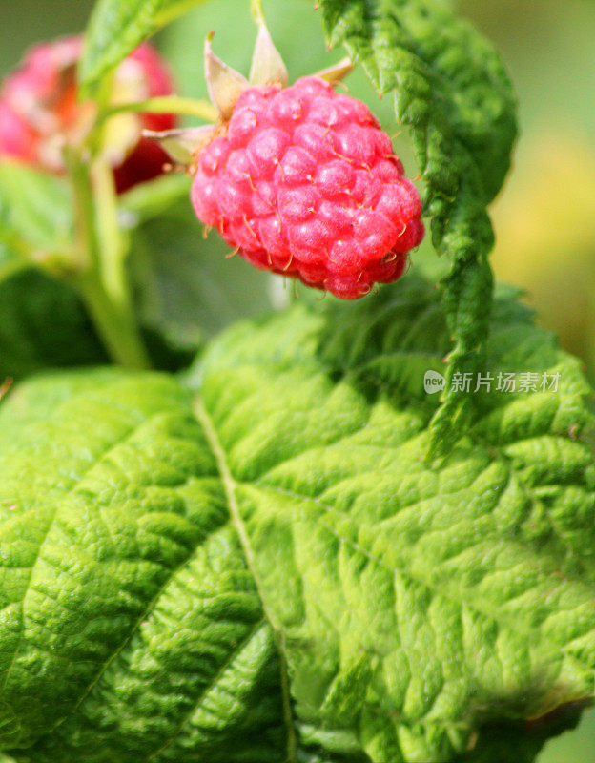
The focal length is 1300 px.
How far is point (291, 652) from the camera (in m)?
0.118
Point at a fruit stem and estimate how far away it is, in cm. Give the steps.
Position in the image: (104, 261)
Endpoints: (71, 151), (125, 366)
Size in the image = √((125 − 71)² + (366 − 151)²) = 222 px
Real size ≈ 2.7 cm
Distance = focal length × real size / size in the image = 1300 × 2.7 / 222 = 15.8 cm
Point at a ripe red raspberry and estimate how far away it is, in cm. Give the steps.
Position in the image: (310, 189)
Endpoints: (222, 124), (405, 261)
Size in the image = √((405 − 222)² + (261 − 124)²) = 229 px
Real size ≈ 2.0 cm
Distance = focal length × real size / size in the image = 1300 × 2.0 / 229 = 11.4 cm
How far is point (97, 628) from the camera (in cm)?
11.5
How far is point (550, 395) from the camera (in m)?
0.120
